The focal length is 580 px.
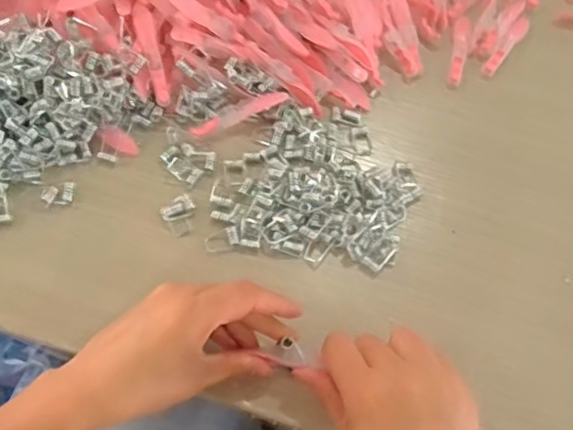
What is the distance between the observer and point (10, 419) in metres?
0.304

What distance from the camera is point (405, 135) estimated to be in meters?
0.450

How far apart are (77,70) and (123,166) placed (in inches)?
2.96

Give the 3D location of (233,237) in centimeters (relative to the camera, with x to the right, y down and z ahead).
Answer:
(-3.6, 1.5, 39.3)

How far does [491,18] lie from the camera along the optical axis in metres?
0.496

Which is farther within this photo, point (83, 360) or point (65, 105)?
point (65, 105)

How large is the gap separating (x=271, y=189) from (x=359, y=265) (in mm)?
81

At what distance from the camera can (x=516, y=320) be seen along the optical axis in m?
0.392

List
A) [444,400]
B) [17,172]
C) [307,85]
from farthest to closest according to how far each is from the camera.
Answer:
[307,85]
[17,172]
[444,400]

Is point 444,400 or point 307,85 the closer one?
point 444,400

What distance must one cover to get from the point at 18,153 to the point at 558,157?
400mm

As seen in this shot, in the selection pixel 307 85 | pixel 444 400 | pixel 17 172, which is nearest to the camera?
pixel 444 400

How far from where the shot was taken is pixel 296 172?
0.411 metres

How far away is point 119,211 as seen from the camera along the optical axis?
401 mm

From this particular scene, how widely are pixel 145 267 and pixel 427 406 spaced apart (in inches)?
7.78

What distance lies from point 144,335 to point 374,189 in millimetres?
193

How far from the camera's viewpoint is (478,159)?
0.449m

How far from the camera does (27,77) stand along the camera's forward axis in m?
0.402

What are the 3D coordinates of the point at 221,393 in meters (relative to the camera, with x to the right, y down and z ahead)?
(-0.040, 0.110, 0.356)

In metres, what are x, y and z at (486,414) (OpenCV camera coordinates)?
(0.125, 0.125, 0.366)

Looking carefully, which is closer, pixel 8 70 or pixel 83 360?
pixel 83 360

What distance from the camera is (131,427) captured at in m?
0.392

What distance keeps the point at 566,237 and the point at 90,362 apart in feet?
1.093
